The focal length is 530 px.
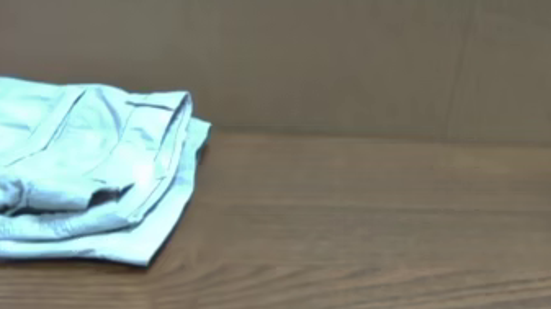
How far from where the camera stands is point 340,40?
0.587 m

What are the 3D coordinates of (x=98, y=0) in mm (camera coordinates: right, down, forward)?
(-179, -157, 581)

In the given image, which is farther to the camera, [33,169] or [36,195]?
[33,169]

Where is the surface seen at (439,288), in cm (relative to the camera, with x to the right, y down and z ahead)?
(12.2, 10.0, 38.0)

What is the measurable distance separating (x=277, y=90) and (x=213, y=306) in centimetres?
31.6

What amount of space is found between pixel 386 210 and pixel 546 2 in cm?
30.1

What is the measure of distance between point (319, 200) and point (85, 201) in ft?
0.654

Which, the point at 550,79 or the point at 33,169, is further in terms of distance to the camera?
the point at 550,79

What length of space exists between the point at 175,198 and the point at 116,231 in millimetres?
65

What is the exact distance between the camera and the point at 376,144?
0.608m

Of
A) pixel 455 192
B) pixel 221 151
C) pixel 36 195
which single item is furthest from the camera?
pixel 221 151

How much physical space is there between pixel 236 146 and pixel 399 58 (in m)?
0.207

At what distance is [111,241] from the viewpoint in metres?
0.396

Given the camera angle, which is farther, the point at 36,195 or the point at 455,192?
the point at 455,192

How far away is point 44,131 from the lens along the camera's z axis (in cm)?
52.1

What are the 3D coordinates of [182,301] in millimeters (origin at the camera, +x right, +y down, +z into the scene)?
(-63, 100, 361)

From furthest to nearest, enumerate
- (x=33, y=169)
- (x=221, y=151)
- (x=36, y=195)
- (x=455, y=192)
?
(x=221, y=151), (x=455, y=192), (x=33, y=169), (x=36, y=195)

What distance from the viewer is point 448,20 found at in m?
0.574

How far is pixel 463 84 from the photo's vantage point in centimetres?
60.5

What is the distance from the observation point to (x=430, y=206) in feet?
1.603

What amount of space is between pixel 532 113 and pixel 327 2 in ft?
0.918

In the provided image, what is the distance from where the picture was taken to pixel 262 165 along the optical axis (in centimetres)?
54.7

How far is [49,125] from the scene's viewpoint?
528mm
